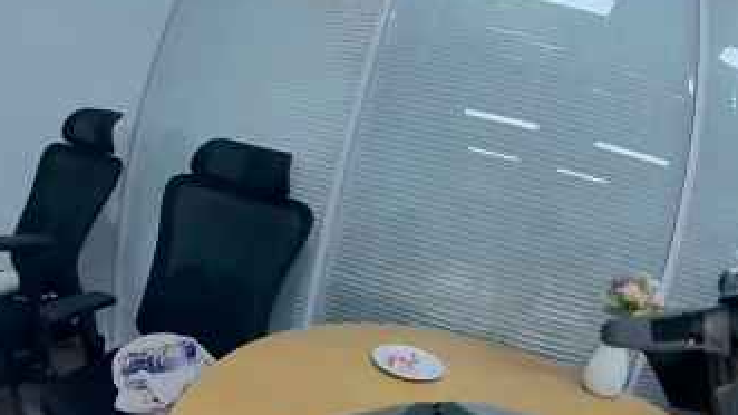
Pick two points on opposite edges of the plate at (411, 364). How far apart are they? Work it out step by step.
Real span ≈ 15.1 cm
Opposite edges: (372, 353), (442, 371)
Span in pixels = √((442 - 372)² + (371 - 353)²) = 72 px
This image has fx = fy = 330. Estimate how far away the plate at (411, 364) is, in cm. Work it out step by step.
Distance from the camera = focal length · real span / span in pixels = 330 · 15.1 / 72 = 69.2 cm
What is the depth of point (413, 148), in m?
1.05
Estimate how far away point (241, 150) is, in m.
1.03
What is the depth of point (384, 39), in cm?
105.9
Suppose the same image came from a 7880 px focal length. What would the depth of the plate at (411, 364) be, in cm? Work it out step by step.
Distance from the camera = focal length · real span / span in pixels = 7880 · 15.1 / 72 = 1652.6 cm
